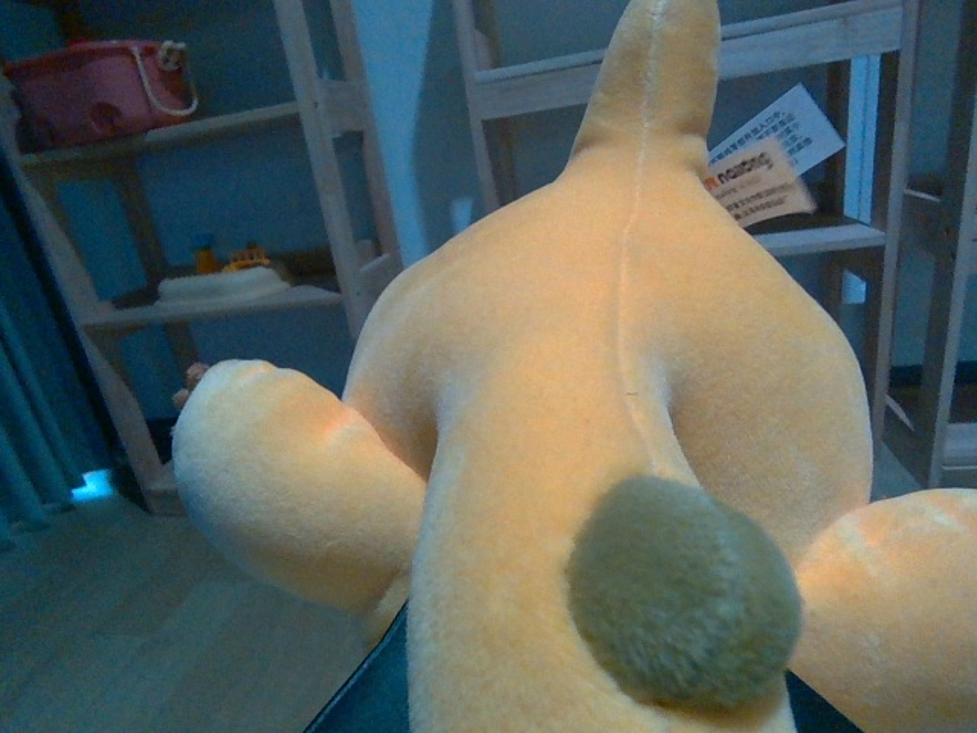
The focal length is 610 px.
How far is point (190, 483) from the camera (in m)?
0.11
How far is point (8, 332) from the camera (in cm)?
130.0
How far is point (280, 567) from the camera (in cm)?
10.9
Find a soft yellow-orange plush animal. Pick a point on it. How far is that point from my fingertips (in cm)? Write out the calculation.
Where the fingertips would meet: at (536, 509), depth: about 10.0 cm
Soft yellow-orange plush animal: at (596, 443), depth: about 7.3 cm
Ahead = object depth - fingertip depth = 7.3 - 10.0 = -2.7 cm
Right of the fingertips: about 0.5 cm
Down from the fingertips: about -1.4 cm
Distance = sqrt(ahead^2 + right^2 + down^2) = sqrt((-2.7)^2 + 0.5^2 + (-1.4)^2) = 3.1 cm
